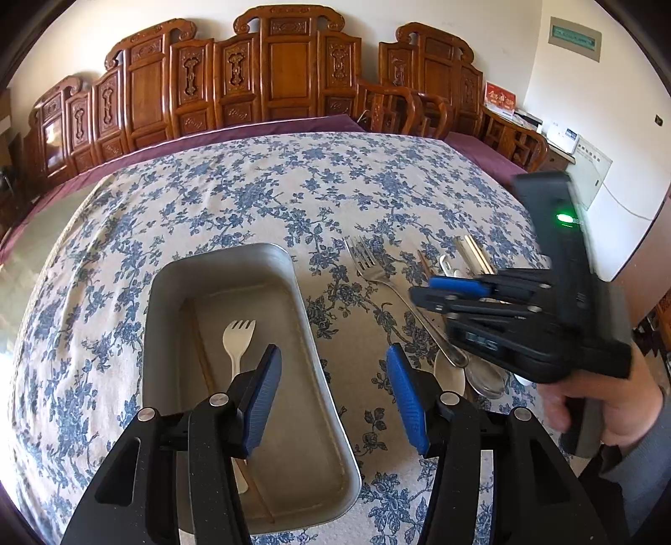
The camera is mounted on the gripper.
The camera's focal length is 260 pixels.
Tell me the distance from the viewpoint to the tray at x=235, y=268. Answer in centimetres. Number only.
22

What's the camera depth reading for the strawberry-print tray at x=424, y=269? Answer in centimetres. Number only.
Strawberry-print tray not found.

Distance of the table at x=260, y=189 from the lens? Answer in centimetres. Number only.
37

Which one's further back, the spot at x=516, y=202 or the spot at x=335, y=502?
spot at x=516, y=202

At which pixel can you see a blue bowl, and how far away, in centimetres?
Blue bowl not found.

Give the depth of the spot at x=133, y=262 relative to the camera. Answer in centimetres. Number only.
26

